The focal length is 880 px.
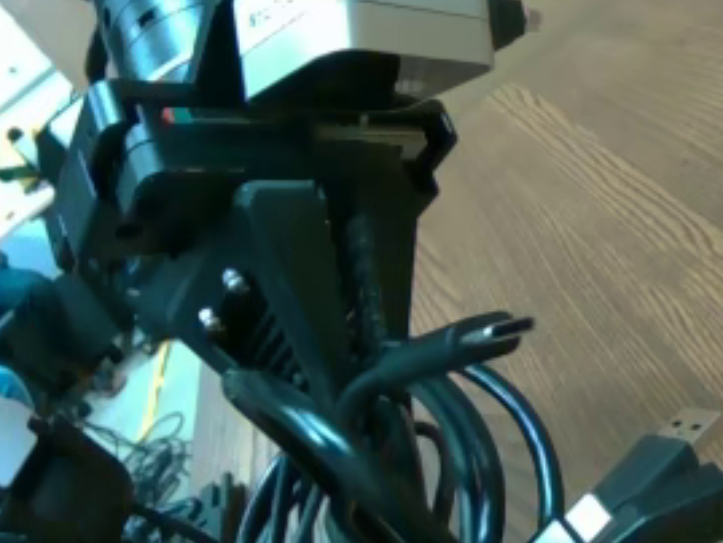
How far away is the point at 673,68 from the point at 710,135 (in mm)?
147

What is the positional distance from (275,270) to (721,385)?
11.14 inches

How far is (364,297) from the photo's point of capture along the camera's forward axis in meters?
0.220

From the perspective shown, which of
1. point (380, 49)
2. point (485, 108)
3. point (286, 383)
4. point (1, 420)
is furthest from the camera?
point (485, 108)

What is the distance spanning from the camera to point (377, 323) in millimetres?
217

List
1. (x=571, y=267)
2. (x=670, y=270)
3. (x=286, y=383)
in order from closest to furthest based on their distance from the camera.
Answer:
(x=286, y=383), (x=670, y=270), (x=571, y=267)

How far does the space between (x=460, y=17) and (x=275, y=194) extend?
0.202 ft

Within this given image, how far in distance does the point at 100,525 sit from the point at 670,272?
339mm

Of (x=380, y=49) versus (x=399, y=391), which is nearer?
(x=380, y=49)

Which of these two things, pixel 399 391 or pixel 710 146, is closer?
pixel 399 391

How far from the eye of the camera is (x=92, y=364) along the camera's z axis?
358.5 centimetres

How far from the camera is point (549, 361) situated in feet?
1.691

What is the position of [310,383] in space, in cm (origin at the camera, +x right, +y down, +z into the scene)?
(-1.1, 2.7, 21.3)

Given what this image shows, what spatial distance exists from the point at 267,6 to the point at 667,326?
349 mm

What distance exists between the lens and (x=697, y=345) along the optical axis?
440 millimetres

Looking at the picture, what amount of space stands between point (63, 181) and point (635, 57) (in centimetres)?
67.1

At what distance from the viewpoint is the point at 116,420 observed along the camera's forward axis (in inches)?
130.20

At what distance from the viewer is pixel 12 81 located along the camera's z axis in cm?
372.7

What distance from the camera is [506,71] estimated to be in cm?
98.8

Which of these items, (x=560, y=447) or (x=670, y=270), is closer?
(x=560, y=447)

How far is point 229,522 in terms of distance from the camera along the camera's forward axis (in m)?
0.579

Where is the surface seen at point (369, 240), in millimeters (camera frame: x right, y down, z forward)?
(3, -7, 222)

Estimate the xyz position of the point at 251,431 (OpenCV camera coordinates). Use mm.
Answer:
(-84, 128, 707)
